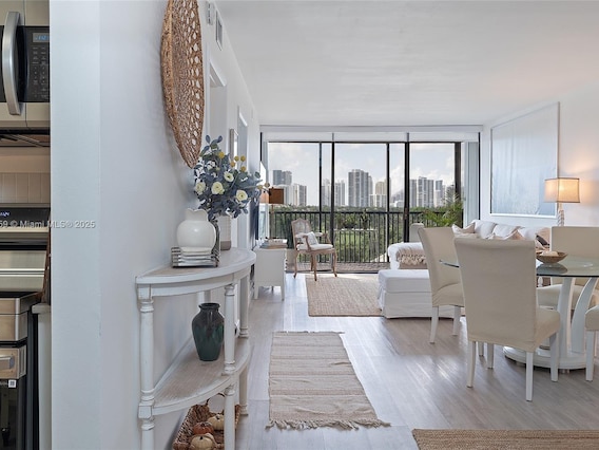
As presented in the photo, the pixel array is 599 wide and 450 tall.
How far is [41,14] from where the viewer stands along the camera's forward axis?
1.81 m

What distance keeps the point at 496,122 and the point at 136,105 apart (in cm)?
802

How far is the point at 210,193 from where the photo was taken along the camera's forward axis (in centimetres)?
242

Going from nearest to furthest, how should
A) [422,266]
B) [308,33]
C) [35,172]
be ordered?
1. [35,172]
2. [308,33]
3. [422,266]

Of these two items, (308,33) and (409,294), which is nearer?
(308,33)

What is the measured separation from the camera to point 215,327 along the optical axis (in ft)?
6.94

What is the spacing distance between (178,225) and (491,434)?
1904 millimetres

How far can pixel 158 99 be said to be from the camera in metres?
2.00

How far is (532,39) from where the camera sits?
431cm

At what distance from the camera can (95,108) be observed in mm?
1387

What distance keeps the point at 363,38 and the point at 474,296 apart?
7.86 ft

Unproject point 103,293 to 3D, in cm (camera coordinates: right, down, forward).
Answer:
(-56, 20, 142)

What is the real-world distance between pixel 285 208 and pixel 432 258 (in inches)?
218

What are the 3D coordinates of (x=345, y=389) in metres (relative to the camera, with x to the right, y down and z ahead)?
(0.30, 1.06, 3.19)

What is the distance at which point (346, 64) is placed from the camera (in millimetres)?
5072

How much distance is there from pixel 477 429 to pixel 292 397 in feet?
3.51

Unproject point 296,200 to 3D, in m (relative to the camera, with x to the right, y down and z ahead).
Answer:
(-0.05, -0.48, 9.62)

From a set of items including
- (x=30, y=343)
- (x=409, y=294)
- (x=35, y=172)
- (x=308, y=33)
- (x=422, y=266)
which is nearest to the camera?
(x=30, y=343)

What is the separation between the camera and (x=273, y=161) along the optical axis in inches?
379

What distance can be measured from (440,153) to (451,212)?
1198mm

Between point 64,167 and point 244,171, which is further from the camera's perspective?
point 244,171

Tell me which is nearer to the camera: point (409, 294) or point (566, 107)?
point (409, 294)

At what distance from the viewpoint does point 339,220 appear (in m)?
9.68
